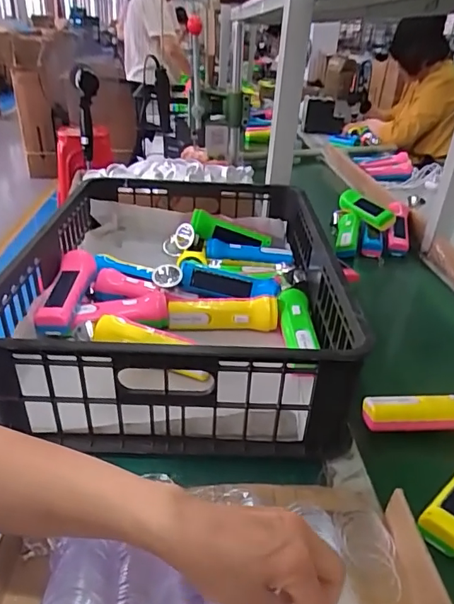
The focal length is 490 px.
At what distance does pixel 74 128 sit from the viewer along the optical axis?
7.795 ft

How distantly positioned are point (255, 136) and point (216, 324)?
156.7cm

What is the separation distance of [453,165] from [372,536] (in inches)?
36.13

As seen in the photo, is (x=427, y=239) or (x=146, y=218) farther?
(x=427, y=239)

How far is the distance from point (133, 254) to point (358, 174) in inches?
36.79

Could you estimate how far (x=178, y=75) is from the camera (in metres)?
2.308

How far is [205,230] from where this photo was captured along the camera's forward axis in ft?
3.089

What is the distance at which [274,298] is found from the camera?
0.699 metres

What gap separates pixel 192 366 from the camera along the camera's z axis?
44.5 centimetres

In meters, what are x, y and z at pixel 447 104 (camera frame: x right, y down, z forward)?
(0.801, -0.707, 1.907)

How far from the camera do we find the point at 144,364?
0.443 metres

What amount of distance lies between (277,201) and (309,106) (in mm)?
1500

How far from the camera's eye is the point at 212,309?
699 mm

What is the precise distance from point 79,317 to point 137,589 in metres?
0.389

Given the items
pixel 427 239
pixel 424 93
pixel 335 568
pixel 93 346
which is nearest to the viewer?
pixel 335 568

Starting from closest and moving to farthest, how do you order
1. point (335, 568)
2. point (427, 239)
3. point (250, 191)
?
point (335, 568) → point (250, 191) → point (427, 239)

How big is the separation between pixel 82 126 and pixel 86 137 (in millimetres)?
52

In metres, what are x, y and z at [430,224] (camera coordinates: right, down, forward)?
(0.419, -0.156, 1.048)

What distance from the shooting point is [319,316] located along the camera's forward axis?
668mm

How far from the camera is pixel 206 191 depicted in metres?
0.927

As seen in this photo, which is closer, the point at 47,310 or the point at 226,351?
the point at 226,351

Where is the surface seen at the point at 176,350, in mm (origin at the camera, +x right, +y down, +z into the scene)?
(-44, 44, 432)
